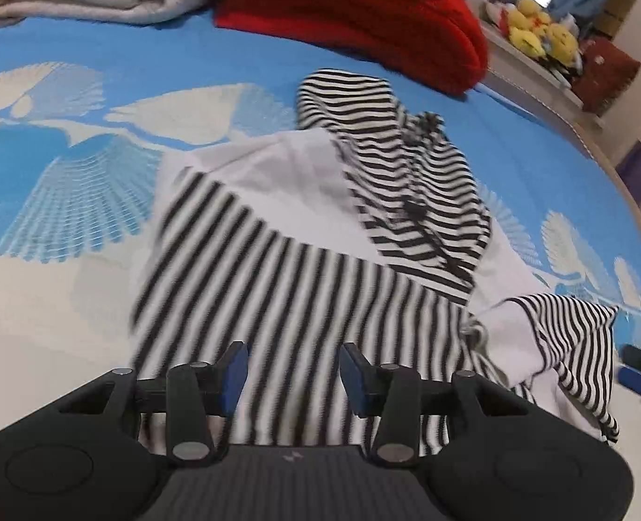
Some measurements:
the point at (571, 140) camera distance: 99 cm
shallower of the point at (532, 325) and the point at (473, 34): the point at (532, 325)
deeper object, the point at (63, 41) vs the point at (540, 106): the point at (540, 106)
